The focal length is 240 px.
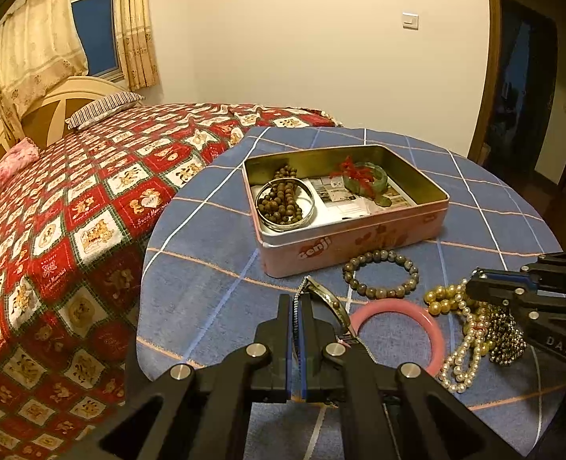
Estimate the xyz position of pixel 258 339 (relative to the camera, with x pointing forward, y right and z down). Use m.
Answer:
(0.088, -0.010, 0.042)

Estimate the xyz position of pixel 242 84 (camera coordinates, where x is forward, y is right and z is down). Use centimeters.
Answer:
(175.9, -34.9, -121.9)

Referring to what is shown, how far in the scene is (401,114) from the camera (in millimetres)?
1194

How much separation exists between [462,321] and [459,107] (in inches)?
52.87

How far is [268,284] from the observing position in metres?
0.202

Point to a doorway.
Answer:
(534, 96)

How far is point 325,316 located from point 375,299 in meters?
0.081

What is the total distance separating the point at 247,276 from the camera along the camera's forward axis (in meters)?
0.207

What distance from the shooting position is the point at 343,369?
6.6 centimetres

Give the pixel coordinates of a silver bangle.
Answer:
(284, 205)

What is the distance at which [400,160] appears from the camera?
28.4cm

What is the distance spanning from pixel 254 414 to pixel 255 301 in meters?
0.089

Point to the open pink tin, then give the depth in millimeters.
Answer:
(368,238), 205 millimeters

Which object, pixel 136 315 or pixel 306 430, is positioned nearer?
pixel 306 430

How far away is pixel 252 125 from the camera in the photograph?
532 millimetres

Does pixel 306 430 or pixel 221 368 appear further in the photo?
pixel 306 430

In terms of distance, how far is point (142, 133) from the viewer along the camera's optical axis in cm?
67.8

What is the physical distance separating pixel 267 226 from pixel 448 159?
0.387 m

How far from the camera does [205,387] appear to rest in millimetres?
62

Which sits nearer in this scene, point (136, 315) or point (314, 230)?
point (314, 230)

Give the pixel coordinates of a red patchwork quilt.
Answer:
(71, 210)
